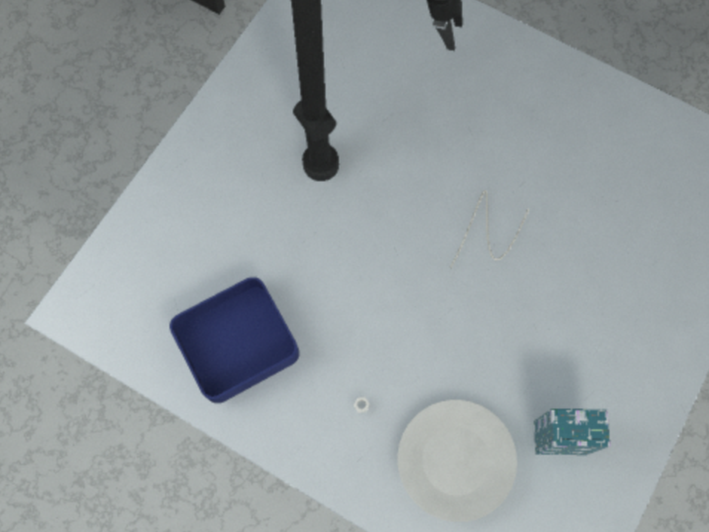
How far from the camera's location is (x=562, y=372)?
4.859ft

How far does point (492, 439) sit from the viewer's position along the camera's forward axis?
1.434m

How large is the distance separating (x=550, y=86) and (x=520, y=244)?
14.46 inches

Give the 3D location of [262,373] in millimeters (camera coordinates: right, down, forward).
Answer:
(-167, 195, 1442)

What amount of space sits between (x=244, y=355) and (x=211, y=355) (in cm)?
6.1

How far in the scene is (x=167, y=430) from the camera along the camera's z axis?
7.533 ft

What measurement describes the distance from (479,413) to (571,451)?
0.579 ft

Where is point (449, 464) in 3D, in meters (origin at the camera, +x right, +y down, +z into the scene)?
(0.173, 0.360, 1.427)

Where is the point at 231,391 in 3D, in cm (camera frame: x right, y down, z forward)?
(-22.2, 22.7, 143.5)

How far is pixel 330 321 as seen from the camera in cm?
152.2

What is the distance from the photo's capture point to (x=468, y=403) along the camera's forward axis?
144.3cm

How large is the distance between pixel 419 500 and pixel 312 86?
736 mm

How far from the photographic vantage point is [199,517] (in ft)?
7.269

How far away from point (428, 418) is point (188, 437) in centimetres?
106.6

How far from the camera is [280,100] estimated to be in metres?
1.680

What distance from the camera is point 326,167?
1589 millimetres

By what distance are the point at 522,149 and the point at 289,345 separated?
2.055ft

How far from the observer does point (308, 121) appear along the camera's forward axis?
1417mm
